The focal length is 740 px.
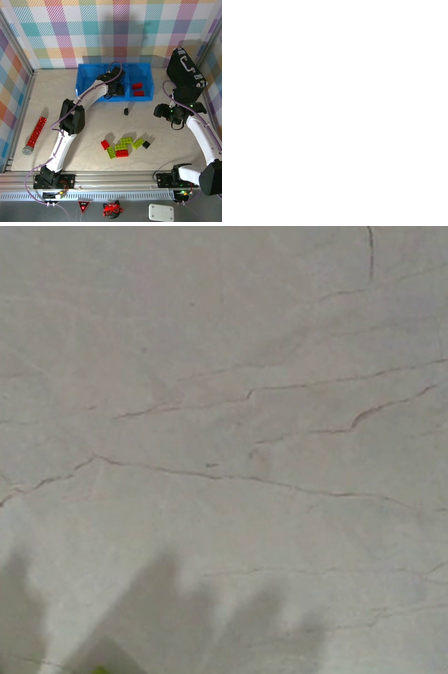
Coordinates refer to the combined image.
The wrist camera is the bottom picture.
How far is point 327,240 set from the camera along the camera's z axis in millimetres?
230

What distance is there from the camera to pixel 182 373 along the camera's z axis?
250 mm

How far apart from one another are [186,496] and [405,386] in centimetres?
8.2

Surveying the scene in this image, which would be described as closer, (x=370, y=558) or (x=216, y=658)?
(x=370, y=558)

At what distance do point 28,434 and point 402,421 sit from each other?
0.434ft

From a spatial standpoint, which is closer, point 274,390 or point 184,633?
point 274,390

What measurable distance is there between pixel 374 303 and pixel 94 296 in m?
0.10

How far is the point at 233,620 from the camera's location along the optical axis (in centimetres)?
25.9

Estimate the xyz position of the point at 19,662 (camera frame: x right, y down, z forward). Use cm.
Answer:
(-7.9, 8.1, 28.6)

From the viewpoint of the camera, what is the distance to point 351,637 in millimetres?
249

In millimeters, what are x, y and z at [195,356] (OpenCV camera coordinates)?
(-10, -32, 247)

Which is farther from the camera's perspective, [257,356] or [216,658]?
[216,658]

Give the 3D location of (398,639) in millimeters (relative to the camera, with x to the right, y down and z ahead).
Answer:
(55, 60, 245)

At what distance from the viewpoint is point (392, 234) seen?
0.737 ft

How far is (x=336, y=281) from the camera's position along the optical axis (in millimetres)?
231

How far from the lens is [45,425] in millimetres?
266

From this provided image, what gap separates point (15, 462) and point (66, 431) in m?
0.03

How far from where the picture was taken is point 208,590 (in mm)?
260

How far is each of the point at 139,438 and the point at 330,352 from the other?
72mm

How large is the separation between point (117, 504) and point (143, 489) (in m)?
0.01

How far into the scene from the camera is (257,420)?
245mm
